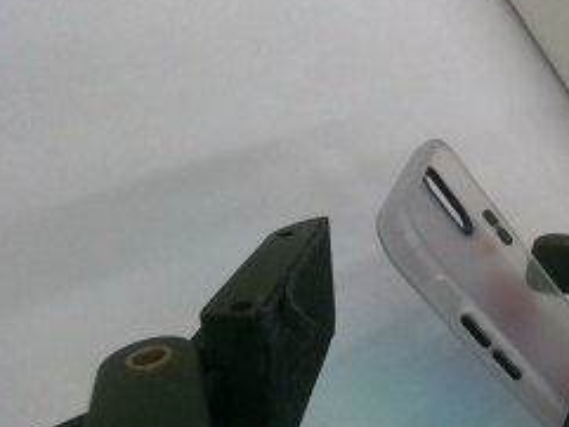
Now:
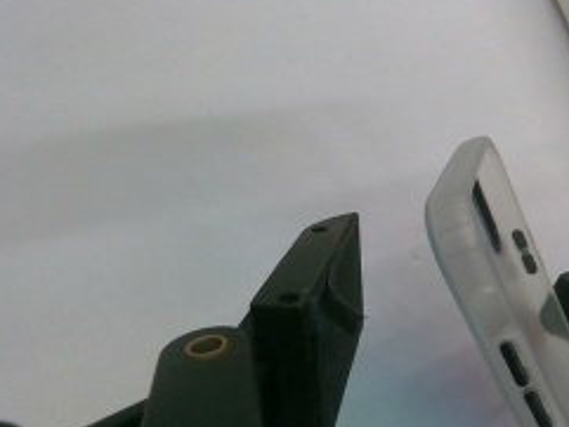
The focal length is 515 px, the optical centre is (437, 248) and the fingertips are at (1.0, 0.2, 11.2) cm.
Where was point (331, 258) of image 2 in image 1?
[292, 264]
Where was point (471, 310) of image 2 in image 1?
[430, 297]
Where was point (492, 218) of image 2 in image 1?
[461, 205]
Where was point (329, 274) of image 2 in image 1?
[288, 281]
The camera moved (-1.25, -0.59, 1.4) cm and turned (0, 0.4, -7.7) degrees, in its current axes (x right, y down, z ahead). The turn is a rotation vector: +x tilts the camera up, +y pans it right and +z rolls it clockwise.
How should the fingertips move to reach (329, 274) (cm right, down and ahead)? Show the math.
Match in image 1: (288, 281)
Lens distortion: small
With the camera's turn undone = (288, 281) rotated by (0, -0.4, 7.7) degrees = (281, 261)
Disparity in x = 281 − 329 = -48 px
Pixels from centre = 281 − 437 = -156 px
Depth = (focal length × move right − pixels from centre × move ahead) / disparity = (515 × (-1.25) − (-156) × 1.4) / (-48) = (-643.75 − (-218.4)) / (-48) = -425.35 / (-48) = 8.9 cm
Right of the camera = (x − centre x) × depth / focal length = (329 − 437) × 8.9 / 515 = -1.9 cm
Down from the camera = (y − centre y) × depth / focal length = (274 − 248) × 8.9 / 515 = 0.4 cm
Offset = (right, down, depth) − fingertips = (-1.9, 0.4, 8.9) − (1.0, 0.2, 11.2) = (-2.9, 0.2, -2.3) cm
Would closing now pinch that exact spot? maybe
